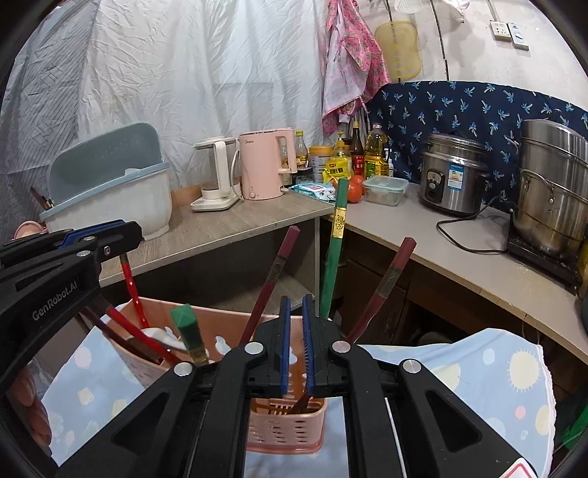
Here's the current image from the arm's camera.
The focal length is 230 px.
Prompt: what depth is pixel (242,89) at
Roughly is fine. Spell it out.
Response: Seventy-three centimetres

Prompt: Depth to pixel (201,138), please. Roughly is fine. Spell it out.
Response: Seventy-one centimetres

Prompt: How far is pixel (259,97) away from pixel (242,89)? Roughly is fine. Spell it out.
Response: Eight centimetres

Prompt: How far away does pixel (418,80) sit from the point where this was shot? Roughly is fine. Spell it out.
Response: Seventy-nine centimetres

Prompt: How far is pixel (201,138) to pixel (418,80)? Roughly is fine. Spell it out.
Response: One hundred five centimetres

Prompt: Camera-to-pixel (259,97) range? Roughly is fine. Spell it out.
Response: Seventy-eight centimetres

